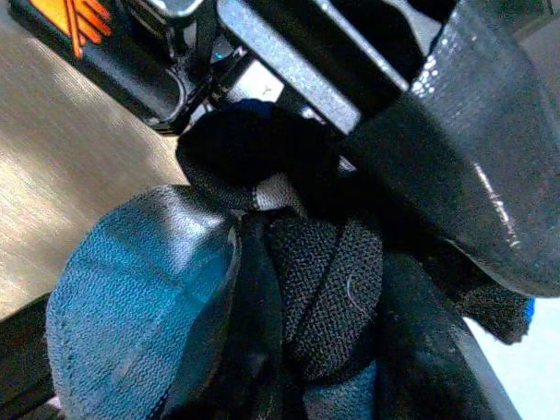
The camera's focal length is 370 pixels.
Range to the surface at (100,246)? No need to be exact.
Roughly 0.10 m
Range to the surface at (371,412)? No need to be exact.
Roughly 0.07 m
Range to the surface at (51,313)? No need to be exact.
Roughly 0.09 m
Range to the surface at (132,335)? No need to be exact.
Roughly 0.09 m
Range to the surface at (315,317)? No need to be exact.
Roughly 0.07 m
